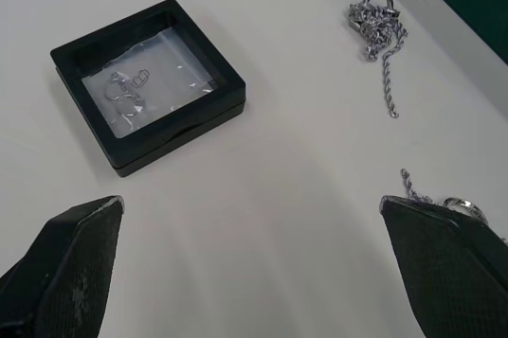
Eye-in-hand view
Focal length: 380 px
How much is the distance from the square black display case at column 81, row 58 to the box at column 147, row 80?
3.4 cm
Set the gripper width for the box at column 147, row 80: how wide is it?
7.1 cm
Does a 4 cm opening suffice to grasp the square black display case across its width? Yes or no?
no
